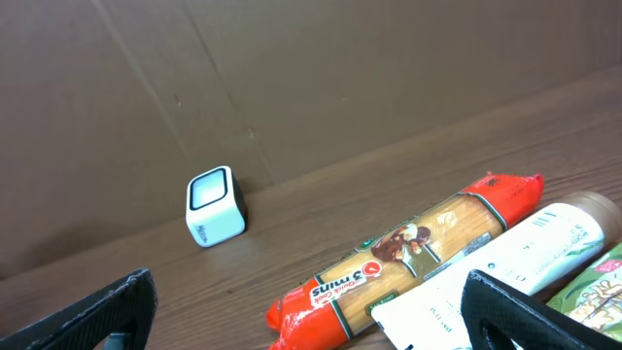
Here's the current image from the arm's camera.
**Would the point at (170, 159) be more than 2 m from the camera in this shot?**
No.

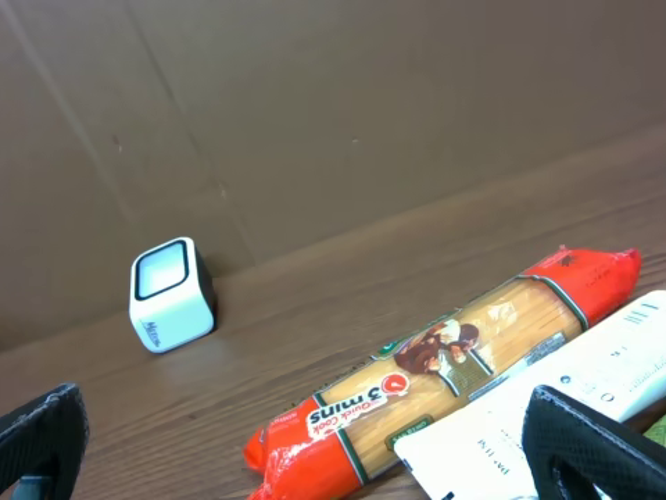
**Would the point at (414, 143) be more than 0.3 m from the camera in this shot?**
Yes.

